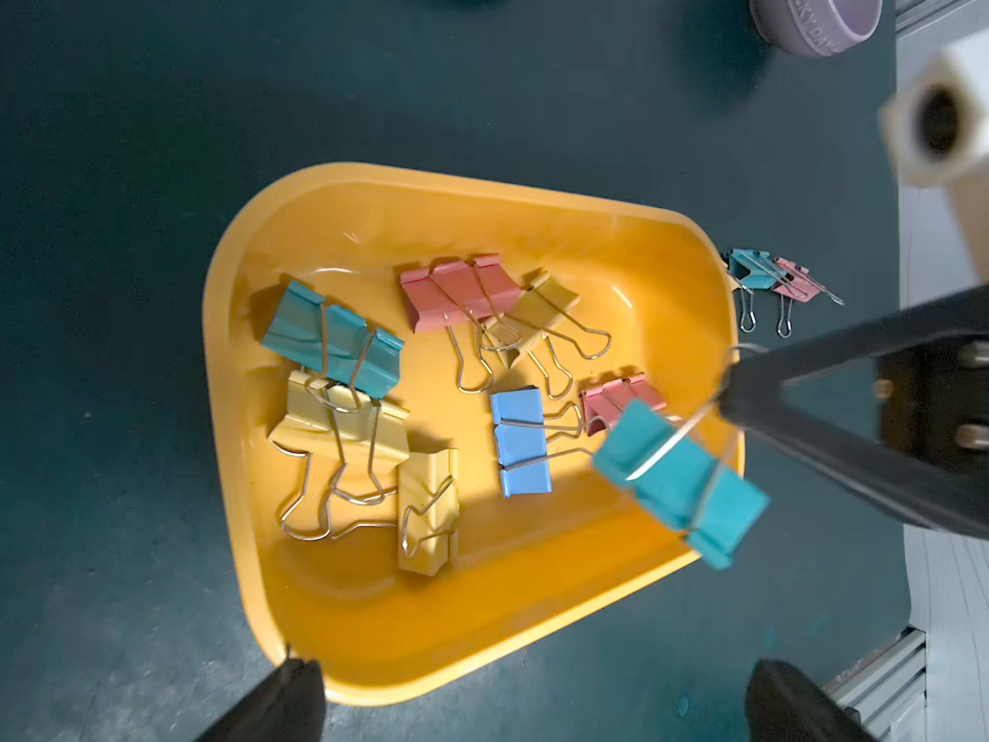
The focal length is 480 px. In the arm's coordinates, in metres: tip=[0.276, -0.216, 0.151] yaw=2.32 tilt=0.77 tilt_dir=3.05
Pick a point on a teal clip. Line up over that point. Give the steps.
Teal clip: at (679, 477)
Spot straight below the gripper: (351, 548)
Offset right in the image: about 0.057 m
Offset up in the image: about 0.035 m
Image right, in the arm's axes = (cos(yaw), sin(yaw)) = (cos(2.32), sin(2.32)) = (-0.681, 0.732)
Image up, in the arm's axes = (-sin(yaw), cos(yaw)) = (-0.732, -0.681)
Move = offset right * image right + offset up * image up = 0.057 * (-0.681, 0.732) + 0.035 * (-0.732, -0.681) = (-0.064, 0.018) m
Target = tip + move = (0.276, -0.216) + (-0.064, 0.018) = (0.212, -0.198) m
Length of the move = sqrt((-0.064)^2 + 0.018^2) = 0.066 m
Lined up before moving (within 0.02 m)? 0.066 >= 0.02, so no
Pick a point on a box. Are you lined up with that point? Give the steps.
Box: at (317, 595)
Spot straight below the gripper: (351, 548)
Offset right in the image: about -0.014 m
Offset up in the image: about -0.014 m
Image right, in the arm's axes = (cos(yaw), sin(yaw)) = (cos(2.32), sin(2.32)) = (-0.681, 0.732)
Image up, in the arm's axes = (-sin(yaw), cos(yaw)) = (-0.732, -0.681)
Move = offset right * image right + offset up * image up = -0.014 * (-0.681, 0.732) + (-0.014) * (-0.732, -0.681) = (0.020, -0.001) m
Target = tip + move = (0.276, -0.216) + (0.020, -0.001) = (0.296, -0.217) m
Length of the move = sqrt(0.020^2 + (-0.001)^2) = 0.02002 m
Lined up (within 0.02 m)? 0.02002 >= 0.02, so no
